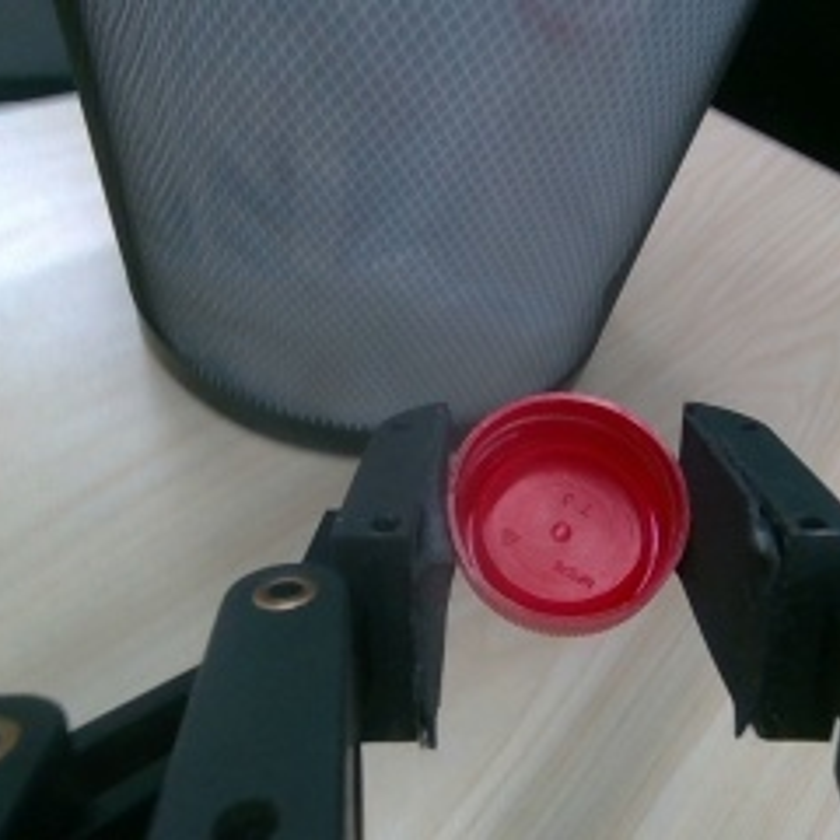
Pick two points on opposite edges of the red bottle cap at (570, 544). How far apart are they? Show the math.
Actual size: about 3.0 cm
Endpoints: (570, 393), (570, 635)
Apparent size = 635 - 393 = 242 px
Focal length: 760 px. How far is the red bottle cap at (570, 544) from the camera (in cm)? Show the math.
Depth = focal length * actual size / apparent size = 760 * 3.0 / 242 = 9.4 cm
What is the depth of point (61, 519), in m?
0.22
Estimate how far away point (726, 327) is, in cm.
36.2
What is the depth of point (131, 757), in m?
0.06
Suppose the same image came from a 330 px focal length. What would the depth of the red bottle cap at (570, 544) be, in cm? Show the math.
Depth = focal length * actual size / apparent size = 330 * 3.0 / 242 = 4.1 cm
